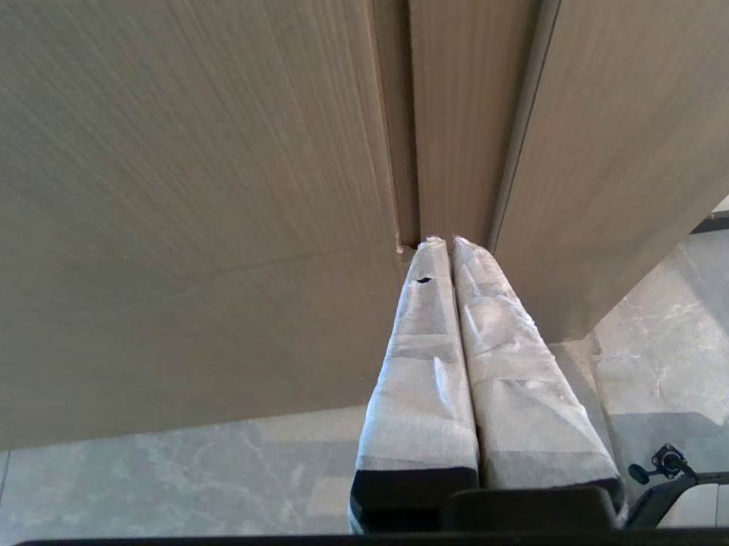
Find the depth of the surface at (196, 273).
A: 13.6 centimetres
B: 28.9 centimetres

B

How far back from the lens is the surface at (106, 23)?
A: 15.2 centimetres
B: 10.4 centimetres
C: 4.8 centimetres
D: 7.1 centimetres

A

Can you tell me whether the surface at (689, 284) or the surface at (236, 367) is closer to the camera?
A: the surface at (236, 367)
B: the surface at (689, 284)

A

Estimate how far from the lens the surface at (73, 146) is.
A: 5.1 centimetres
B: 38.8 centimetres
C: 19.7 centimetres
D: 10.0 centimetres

C

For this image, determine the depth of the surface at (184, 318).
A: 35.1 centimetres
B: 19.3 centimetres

A

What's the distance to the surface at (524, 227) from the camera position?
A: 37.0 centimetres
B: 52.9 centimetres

A

